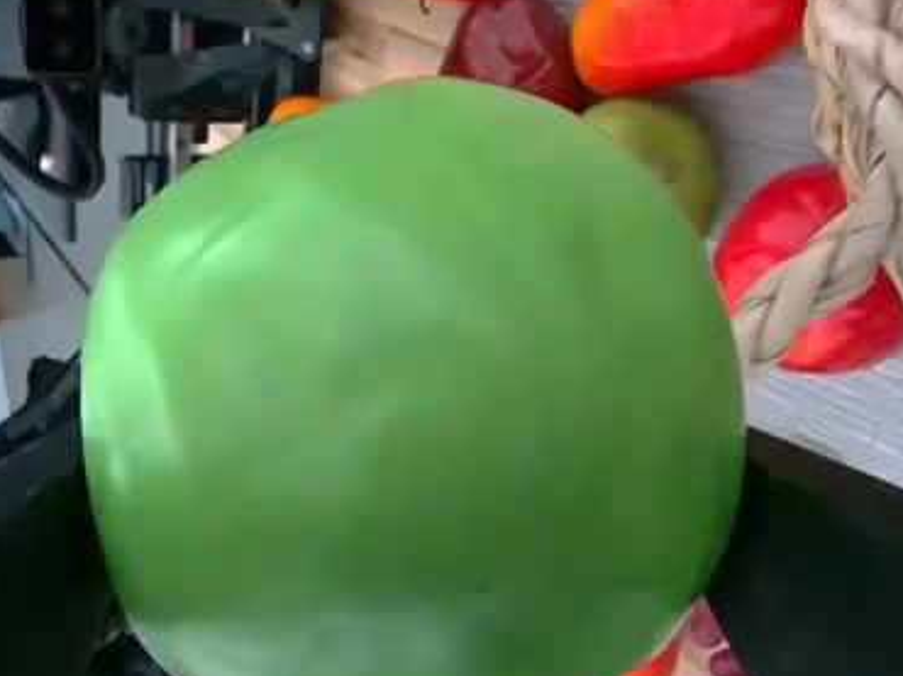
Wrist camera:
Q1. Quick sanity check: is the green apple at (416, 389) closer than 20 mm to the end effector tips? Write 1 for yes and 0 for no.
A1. 0

